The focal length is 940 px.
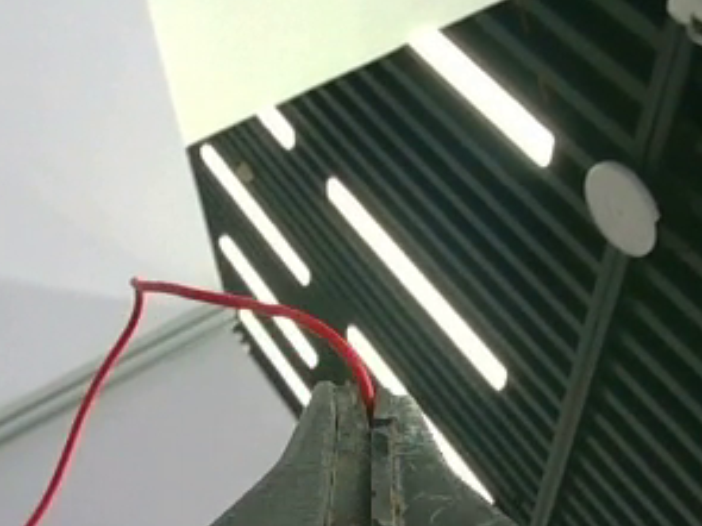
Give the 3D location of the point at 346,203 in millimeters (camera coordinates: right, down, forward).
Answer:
(-14, -207, 3316)

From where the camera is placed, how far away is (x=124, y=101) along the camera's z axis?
2.915 feet

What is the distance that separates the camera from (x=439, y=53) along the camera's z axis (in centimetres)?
238.6

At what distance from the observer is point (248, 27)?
1.036m

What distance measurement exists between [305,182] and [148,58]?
2707mm

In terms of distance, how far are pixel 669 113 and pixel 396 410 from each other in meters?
1.781

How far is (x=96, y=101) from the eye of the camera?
87.2 centimetres

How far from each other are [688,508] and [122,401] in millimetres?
1821

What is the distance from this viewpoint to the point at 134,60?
863 mm

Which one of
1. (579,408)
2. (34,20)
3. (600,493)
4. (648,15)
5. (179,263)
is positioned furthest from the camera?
(600,493)

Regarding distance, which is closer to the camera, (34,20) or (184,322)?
(34,20)

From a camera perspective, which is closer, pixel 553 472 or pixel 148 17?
pixel 148 17

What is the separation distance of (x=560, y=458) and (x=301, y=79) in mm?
1995

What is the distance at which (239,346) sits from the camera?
1.153 m

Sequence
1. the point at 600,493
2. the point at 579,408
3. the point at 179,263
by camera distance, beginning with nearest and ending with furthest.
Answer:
the point at 179,263 < the point at 579,408 < the point at 600,493

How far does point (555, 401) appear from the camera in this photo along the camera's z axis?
2.755 metres

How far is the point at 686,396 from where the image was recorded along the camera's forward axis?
85.00 inches

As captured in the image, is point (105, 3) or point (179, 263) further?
point (179, 263)

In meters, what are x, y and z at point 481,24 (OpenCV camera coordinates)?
(0.313, -0.566, 2.243)

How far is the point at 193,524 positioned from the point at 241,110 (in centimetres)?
47.9

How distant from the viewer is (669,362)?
220.3 centimetres

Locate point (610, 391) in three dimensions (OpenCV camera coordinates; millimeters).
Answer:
(697, 345, 2472)

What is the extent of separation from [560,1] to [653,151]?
374 millimetres
